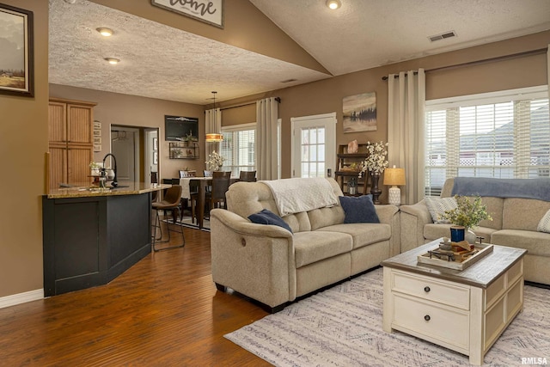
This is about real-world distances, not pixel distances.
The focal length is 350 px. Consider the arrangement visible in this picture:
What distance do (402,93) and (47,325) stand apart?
517 centimetres

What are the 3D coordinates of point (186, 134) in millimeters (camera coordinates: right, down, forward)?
(-2222, -1235, 8914)

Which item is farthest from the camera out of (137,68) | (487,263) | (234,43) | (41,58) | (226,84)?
(226,84)

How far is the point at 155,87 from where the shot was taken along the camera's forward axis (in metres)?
7.12

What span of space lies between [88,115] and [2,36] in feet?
13.0

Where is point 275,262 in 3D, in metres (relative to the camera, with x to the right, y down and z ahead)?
(0.00, 0.61, 2.72)

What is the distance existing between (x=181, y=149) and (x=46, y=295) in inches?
237

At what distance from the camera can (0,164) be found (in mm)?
2910

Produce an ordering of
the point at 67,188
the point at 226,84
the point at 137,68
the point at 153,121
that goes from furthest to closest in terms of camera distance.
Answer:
the point at 153,121
the point at 226,84
the point at 137,68
the point at 67,188

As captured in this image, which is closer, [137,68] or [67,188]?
[67,188]

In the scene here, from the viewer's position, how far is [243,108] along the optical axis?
8203 millimetres

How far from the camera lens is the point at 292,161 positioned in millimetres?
7098

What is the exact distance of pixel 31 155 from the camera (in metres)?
3.07

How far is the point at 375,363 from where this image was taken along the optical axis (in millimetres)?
2059

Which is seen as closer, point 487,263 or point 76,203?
point 487,263

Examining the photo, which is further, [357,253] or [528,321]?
[357,253]

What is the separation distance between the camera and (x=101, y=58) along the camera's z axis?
523cm

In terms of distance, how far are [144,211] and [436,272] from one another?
360cm

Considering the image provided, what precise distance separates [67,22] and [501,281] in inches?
190

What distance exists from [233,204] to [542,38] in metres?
4.22

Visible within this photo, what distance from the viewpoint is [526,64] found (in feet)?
14.6

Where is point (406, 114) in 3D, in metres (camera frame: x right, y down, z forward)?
(2.01, -1.05, 5.38)

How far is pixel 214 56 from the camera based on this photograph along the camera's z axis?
5.14m
